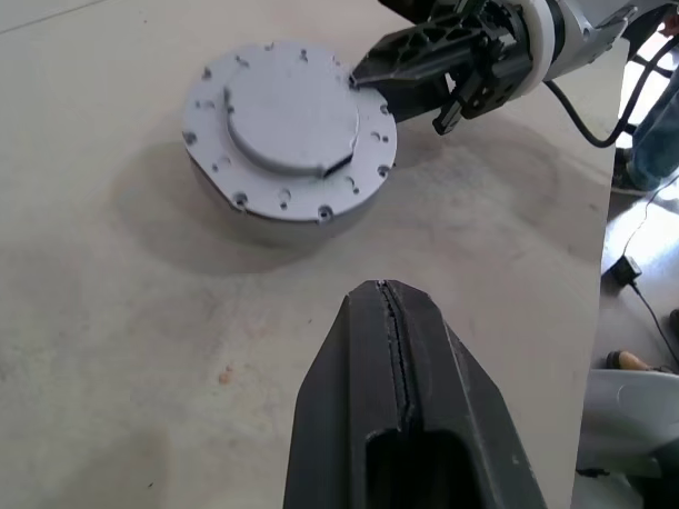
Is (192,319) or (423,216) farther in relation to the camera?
(423,216)

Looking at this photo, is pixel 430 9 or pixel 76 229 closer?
pixel 76 229

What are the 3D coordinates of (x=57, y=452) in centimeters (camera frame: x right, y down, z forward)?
(-9.3, 6.5, 14.2)

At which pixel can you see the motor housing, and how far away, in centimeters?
[271, 225], 18.3 centimeters

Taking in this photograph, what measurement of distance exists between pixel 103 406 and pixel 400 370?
0.439 feet

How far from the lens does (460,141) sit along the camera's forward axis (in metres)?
0.306

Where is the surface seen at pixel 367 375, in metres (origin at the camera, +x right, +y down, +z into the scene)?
(0.004, 0.017, 0.062)

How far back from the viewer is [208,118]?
0.183 m

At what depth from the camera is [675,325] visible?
3.887ft

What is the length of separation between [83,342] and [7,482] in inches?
1.92

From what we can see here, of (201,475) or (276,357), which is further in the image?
(276,357)

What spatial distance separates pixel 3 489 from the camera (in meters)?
0.134

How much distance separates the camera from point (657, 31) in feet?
0.924

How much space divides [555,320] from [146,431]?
0.197 m

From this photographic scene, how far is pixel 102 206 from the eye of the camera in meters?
0.207

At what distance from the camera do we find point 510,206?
0.276 metres

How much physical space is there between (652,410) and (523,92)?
11.42 inches

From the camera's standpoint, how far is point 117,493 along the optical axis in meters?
0.139

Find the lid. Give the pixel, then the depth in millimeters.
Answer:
[290,110], 185 millimeters
